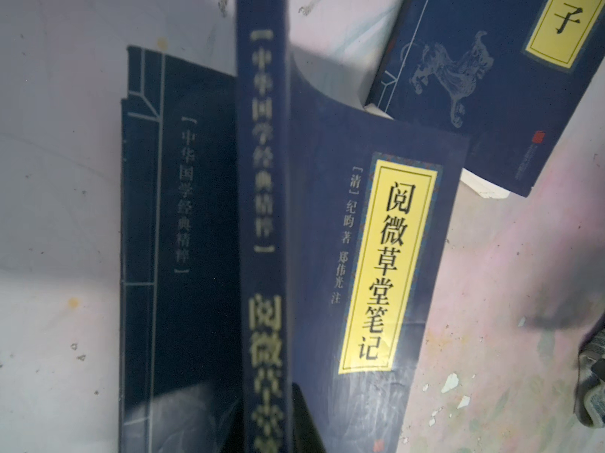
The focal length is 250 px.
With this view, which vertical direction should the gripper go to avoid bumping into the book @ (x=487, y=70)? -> Down
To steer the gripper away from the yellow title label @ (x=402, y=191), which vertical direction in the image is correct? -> Down
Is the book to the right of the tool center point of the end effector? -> Yes
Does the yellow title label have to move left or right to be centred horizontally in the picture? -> Left
